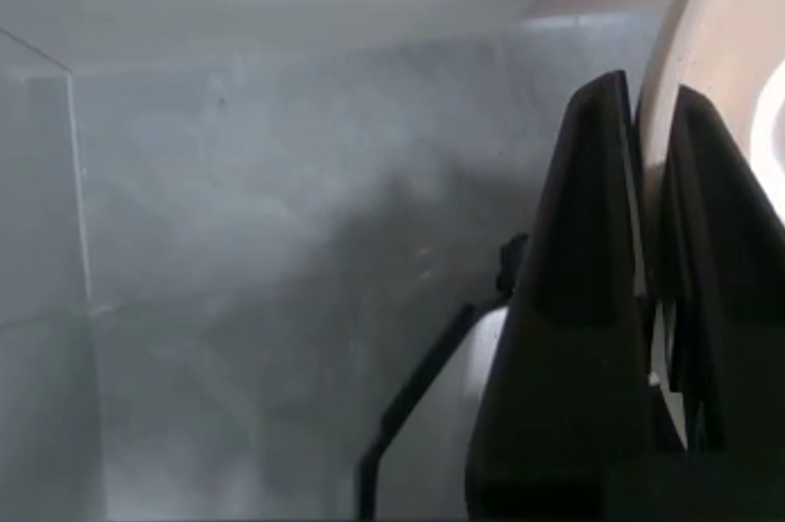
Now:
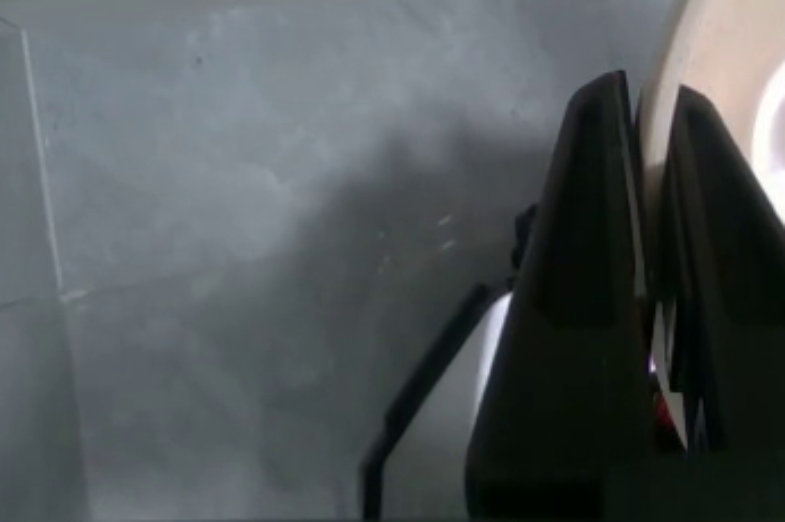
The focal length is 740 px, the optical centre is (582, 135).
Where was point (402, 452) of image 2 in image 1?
[395, 454]
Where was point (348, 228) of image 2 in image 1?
[349, 254]
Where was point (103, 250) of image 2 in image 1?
[128, 270]
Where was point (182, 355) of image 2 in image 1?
[195, 367]
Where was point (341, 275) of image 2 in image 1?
[341, 298]
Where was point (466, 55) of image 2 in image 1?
[460, 101]
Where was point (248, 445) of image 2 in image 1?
[251, 452]
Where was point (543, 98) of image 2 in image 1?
[529, 141]
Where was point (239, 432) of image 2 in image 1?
[244, 439]
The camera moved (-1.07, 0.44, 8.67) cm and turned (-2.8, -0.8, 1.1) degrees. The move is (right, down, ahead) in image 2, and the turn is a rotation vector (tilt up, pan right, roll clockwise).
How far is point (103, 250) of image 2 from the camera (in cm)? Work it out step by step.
In image 1: (128, 270)
Lens distortion: small
With the camera's turn undone = (128, 270) rotated by (2.8, 0.8, -1.1) degrees = (148, 240)
Disparity in x = 148 - 103 = 45 px
Pixels from centre = 148 - 582 = -434 px
Depth = (focal length × move right - pixels from centre × move ahead) / disparity = (740 × (-1.07) - (-434) × 8.67) / 45 = (-791.8 - (-3762.78)) / 45 = 2970.98 / 45 = 66.0 cm
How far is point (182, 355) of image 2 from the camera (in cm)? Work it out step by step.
In image 1: (195, 367)
Lens distortion: small
With the camera's turn undone = (195, 367) rotated by (2.8, 0.8, -1.1) degrees = (217, 333)
Disparity in x = 217 - 182 = 35 px
Pixels from centre = 217 - 582 = -365 px
Depth = (focal length × move right - pixels from centre × move ahead) / disparity = (740 × (-1.07) - (-365) × 8.67) / 35 = (-791.8 - (-3164.55)) / 35 = 2372.75 / 35 = 67.8 cm
